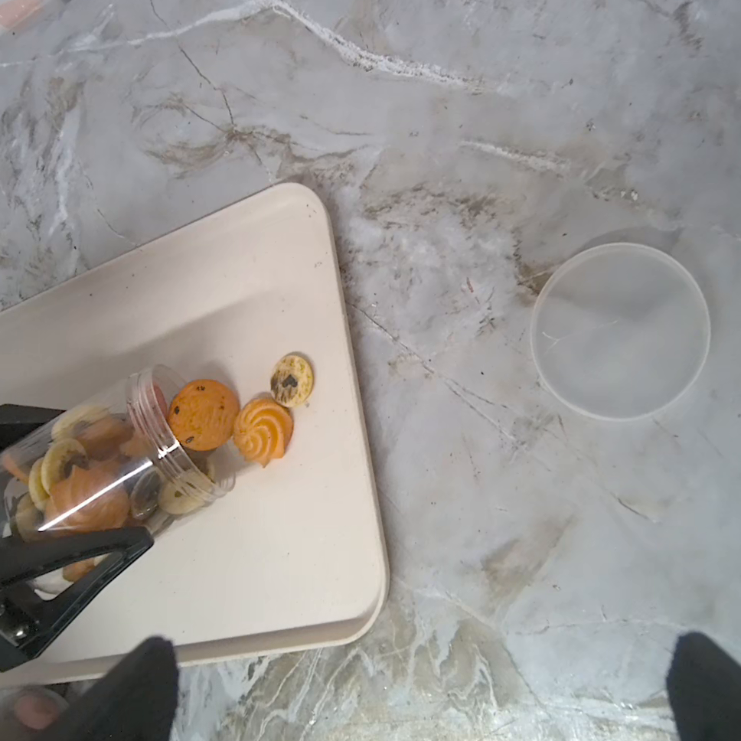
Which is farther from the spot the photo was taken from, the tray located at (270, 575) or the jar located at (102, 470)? Probably the tray.
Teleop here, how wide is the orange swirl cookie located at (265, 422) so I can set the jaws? Around 1.4 inches, I'd say.
